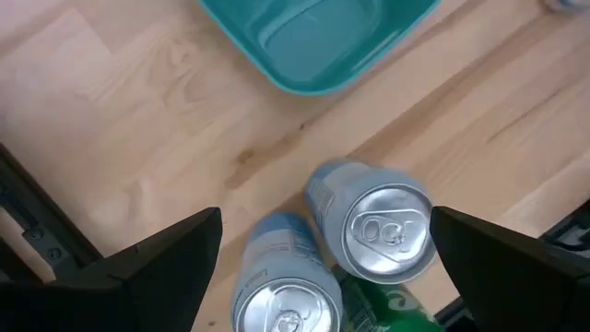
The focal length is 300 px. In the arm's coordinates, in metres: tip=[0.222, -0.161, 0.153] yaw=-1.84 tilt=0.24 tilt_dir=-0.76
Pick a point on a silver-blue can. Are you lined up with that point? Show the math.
Silver-blue can: at (370, 203)
Going straight down, the gripper lands at: (288, 165)
Error right in the picture ≈ 0.035 m
Error up in the picture ≈ -0.007 m
Picture right, in the arm's axes = (cos(yaw), sin(yaw)) = (cos(-1.84), sin(-1.84)) = (-0.266, -0.964)
Picture up, in the arm's axes = (-sin(yaw), cos(yaw)) = (0.964, -0.266)
Move = error right · picture right + error up · picture up = 0.035 · (-0.266, -0.964) + (-0.007) · (0.964, -0.266) = (-0.016, -0.032) m
New position = tip + move = (0.222, -0.161) + (-0.016, -0.032) = (0.206, -0.193) m
Length of the move = √((-0.016)² + (-0.032)²) = 0.036 m
Lined up (within 0.02 m)? 0.036 ≥ 0.02, so no
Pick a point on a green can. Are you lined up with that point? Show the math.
Green can: at (383, 309)
Going straight down, the gripper lands at: (288, 165)
Error right in the picture ≈ 0.056 m
Error up in the picture ≈ -0.085 m
Picture right, in the arm's axes = (cos(yaw), sin(yaw)) = (cos(-1.84), sin(-1.84)) = (-0.266, -0.964)
Picture up, in the arm's axes = (-sin(yaw), cos(yaw)) = (0.964, -0.266)
Move = error right · picture right + error up · picture up = 0.056 · (-0.266, -0.964) + (-0.085) · (0.964, -0.266) = (-0.097, -0.031) m
New position = tip + move = (0.222, -0.161) + (-0.097, -0.031) = (0.125, -0.192) m
Length of the move = √((-0.097)² + (-0.031)²) = 0.102 m
Lined up (within 0.02 m)? 0.102 ≥ 0.02, so no
